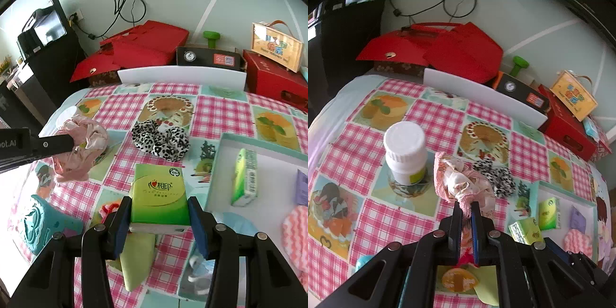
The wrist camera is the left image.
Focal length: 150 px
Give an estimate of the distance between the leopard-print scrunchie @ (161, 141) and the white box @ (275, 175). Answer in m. 0.191 meters
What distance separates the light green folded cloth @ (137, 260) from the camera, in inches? 5.5 inches
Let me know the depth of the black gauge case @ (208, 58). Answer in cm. 30.4 centimeters
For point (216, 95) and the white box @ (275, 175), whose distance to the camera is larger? Point (216, 95)
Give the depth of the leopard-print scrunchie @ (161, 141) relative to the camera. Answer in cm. 22.1 centimeters
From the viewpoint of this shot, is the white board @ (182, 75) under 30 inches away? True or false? True
